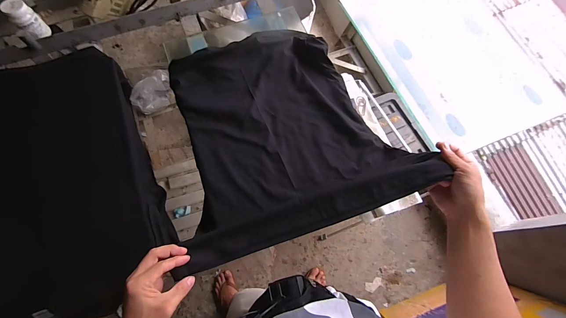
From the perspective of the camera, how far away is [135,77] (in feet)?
6.495

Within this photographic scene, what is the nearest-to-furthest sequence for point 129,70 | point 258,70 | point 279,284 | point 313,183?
point 279,284 < point 313,183 < point 258,70 < point 129,70

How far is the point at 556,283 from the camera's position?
1007mm

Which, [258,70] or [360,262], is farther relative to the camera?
[360,262]

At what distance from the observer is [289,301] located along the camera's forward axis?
48.2 centimetres

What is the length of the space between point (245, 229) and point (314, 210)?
0.130m

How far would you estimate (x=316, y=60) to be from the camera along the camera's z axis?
29.30 inches

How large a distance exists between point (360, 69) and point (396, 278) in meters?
1.224

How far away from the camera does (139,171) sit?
65.2 cm

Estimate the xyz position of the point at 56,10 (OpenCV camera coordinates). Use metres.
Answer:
(-0.768, -0.505, 0.908)

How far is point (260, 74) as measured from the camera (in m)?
0.735

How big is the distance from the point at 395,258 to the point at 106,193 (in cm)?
142.0

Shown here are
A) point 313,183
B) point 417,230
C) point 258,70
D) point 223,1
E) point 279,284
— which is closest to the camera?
point 279,284

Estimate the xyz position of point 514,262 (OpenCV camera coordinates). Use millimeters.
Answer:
(984, 439, 1134)

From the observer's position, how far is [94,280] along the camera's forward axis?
0.956 metres

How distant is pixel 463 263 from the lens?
1.416 feet

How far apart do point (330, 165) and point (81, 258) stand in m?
0.937

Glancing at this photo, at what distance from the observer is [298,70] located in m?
0.737

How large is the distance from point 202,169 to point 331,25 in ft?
6.130

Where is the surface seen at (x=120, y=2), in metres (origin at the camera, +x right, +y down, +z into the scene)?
(-0.494, -0.477, 0.814)

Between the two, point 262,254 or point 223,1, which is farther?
point 262,254

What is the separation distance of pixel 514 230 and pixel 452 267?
939 millimetres
